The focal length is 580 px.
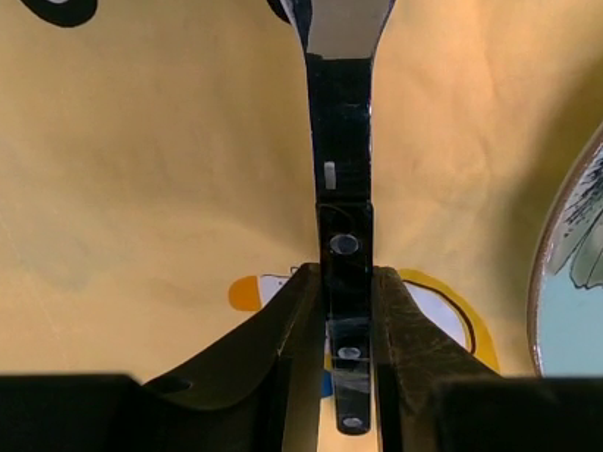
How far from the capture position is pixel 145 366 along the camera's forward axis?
0.198 meters

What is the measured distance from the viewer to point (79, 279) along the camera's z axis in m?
0.178

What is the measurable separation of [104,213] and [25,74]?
40 mm

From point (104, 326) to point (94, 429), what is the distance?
0.534 feet

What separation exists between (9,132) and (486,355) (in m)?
0.148

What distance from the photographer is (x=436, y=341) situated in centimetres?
9.0

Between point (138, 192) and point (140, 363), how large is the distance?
0.068 m

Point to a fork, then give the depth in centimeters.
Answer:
(341,15), 9.9 centimeters

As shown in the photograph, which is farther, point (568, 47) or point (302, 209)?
point (302, 209)

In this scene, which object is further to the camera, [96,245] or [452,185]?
[96,245]

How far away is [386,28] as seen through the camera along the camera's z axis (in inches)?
4.83

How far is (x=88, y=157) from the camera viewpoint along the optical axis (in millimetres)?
153

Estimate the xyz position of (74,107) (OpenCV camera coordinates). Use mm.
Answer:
(-54, -29, 145)

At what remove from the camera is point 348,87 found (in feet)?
0.350

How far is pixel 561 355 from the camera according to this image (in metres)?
0.156

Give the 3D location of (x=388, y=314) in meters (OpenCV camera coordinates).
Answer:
(0.016, 0.016, 0.103)

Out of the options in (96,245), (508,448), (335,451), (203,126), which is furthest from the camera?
(335,451)

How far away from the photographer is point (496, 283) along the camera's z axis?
0.160 meters
